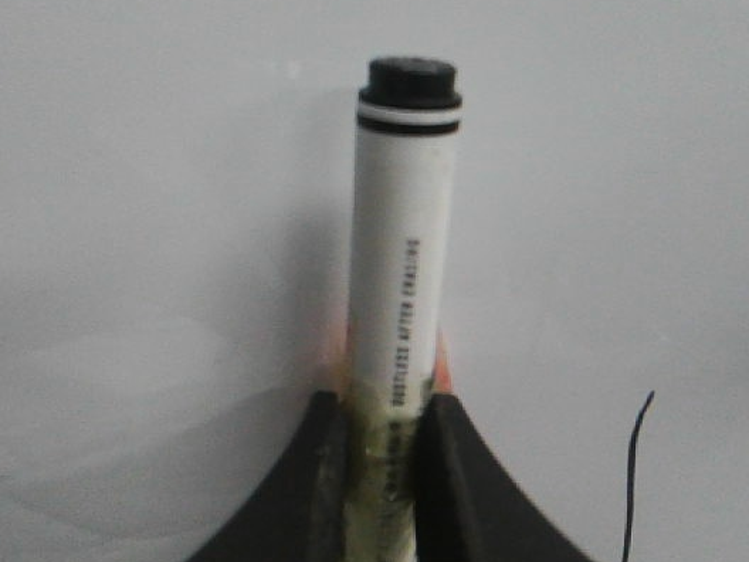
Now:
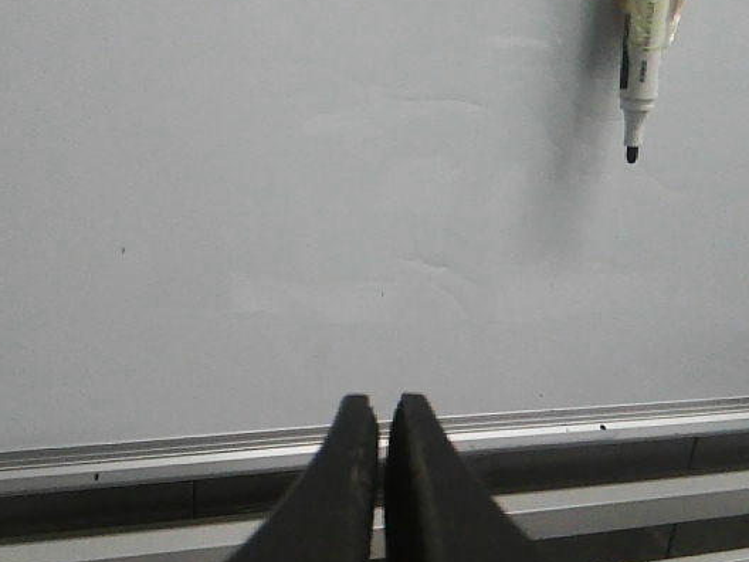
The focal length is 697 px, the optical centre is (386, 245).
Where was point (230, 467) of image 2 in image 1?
out of view
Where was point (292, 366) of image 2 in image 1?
out of view
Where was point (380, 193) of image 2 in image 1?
out of view
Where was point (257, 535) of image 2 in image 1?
on the gripper
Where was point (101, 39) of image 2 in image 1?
out of view
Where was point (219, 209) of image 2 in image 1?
out of view
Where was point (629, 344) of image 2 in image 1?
out of view
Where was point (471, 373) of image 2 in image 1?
out of view
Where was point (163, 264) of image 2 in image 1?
out of view
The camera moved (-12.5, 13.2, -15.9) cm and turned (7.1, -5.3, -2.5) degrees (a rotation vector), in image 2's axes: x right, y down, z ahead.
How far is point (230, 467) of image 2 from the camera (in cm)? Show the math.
In image 1: out of view, so can't triangulate
Depth: about 30.8 cm
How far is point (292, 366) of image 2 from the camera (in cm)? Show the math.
In image 1: out of view, so can't triangulate
Depth: about 30.1 cm
